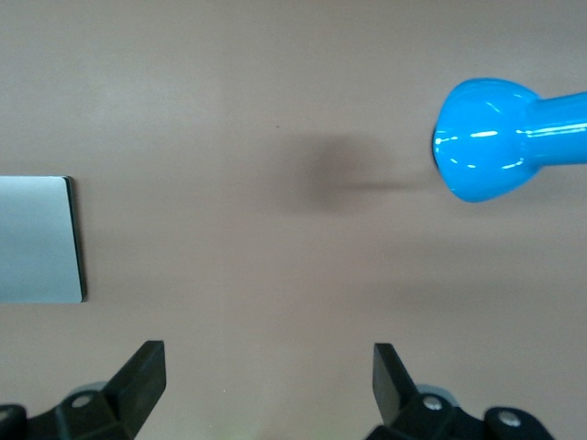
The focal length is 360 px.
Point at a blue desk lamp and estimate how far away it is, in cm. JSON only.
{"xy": [485, 139], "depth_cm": 30.0}
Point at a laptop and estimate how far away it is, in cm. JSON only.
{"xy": [38, 240], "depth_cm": 56.8}
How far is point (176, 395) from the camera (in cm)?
62.9
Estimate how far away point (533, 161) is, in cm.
28.2
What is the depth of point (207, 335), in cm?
60.7
